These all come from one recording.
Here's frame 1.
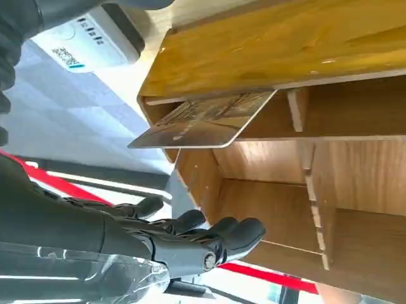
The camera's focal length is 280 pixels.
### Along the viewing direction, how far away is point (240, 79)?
From where the picture was taken, point (240, 79) is about 14.3 cm away.

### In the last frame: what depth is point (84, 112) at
The camera depth at point (84, 112) is 238.4 cm.

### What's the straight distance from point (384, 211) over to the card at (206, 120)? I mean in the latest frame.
Taking depth into account, point (384, 211) and the card at (206, 120) are 17.0 cm apart.

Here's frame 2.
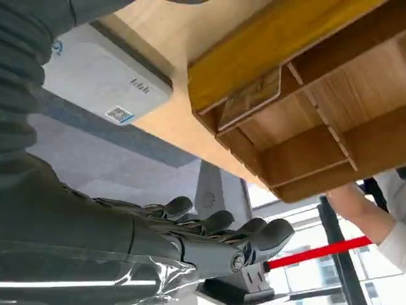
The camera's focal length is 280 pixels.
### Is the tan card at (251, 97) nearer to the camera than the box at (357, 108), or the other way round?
Of the box at (357, 108) and the tan card at (251, 97), the camera is closer to the tan card.

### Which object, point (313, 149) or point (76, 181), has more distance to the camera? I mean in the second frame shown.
Of the pair point (313, 149) and point (76, 181), the one farther out is point (76, 181).

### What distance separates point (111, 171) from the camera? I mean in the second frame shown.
Along the camera's viewing axis, point (111, 171) is 220.1 cm out.

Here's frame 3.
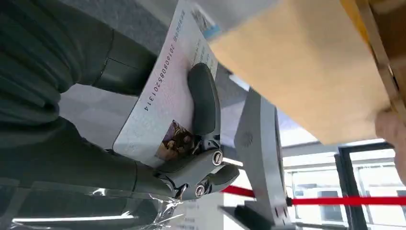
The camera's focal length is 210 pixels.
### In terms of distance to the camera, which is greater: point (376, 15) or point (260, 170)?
Between point (376, 15) and point (260, 170), the greater distance from the camera belongs to point (260, 170).

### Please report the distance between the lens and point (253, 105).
As far as I can tell, point (253, 105) is 129.8 cm from the camera.

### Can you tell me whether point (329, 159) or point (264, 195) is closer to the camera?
Of the two, point (329, 159) and point (264, 195), the one nearest the camera is point (264, 195).

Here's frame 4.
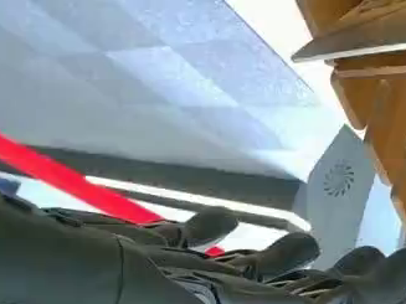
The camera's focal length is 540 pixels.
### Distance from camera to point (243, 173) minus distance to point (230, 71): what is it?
In this image, point (243, 173) is behind point (230, 71) by roughly 114.3 cm.

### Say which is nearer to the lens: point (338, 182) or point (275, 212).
Comparing how far point (338, 182) and point (275, 212) are from the camera, the nearer is point (338, 182).

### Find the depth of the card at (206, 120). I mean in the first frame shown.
The distance between the lens and the card at (206, 120) is 12.4 cm.

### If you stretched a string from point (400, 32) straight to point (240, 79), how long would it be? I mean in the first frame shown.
In the real scene, point (400, 32) and point (240, 79) are separated by 6.7 cm, point to point.

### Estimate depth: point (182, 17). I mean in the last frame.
The distance between the lens and point (182, 17) is 200.6 cm.

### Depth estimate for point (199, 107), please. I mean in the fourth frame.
Point (199, 107) has a depth from the camera of 280.5 cm.

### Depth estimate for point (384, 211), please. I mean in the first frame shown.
The camera is separated from point (384, 211) by 20.8 cm.

